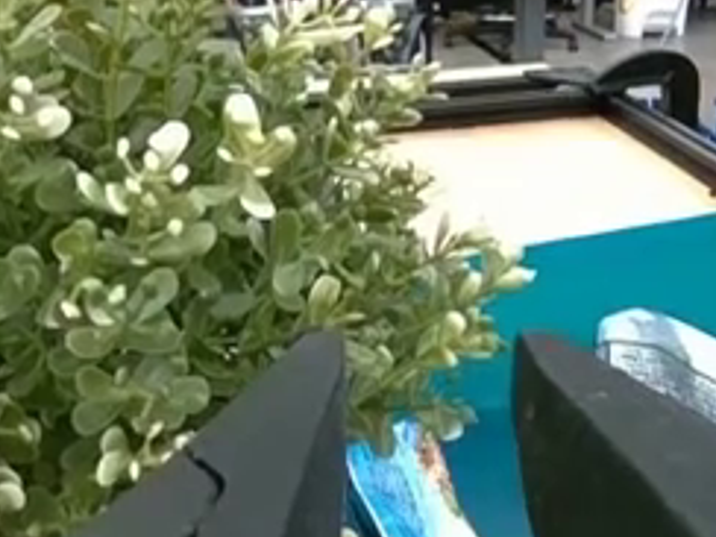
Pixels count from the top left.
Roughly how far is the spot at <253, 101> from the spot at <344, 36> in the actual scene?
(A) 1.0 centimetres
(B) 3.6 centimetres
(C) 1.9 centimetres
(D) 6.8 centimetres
(B) 3.6 centimetres
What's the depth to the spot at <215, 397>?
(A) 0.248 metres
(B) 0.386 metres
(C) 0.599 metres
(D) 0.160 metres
(D) 0.160 metres
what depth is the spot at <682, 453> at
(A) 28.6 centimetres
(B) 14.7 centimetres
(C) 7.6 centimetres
(C) 7.6 centimetres
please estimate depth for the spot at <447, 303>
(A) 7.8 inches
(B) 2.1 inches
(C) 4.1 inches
(A) 7.8 inches
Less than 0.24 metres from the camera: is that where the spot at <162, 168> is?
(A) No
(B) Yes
(B) Yes
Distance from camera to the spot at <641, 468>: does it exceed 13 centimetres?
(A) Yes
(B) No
(B) No
